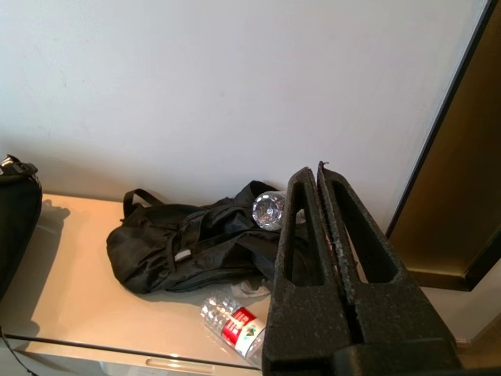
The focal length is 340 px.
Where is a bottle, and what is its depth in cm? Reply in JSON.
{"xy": [231, 321], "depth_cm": 60.0}
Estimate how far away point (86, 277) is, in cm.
71.4
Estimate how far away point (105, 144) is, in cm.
74.7
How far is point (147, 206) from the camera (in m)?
0.832
